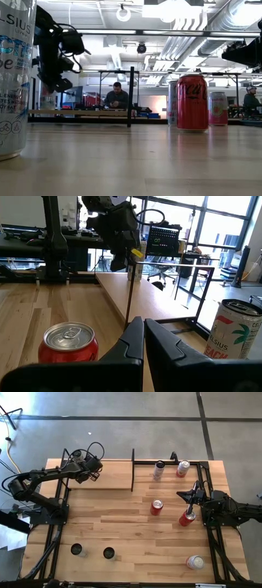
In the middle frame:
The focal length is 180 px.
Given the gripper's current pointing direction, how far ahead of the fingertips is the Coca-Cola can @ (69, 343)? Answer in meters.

0.058 meters

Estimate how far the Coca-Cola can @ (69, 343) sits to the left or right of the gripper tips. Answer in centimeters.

left 7.5 centimeters

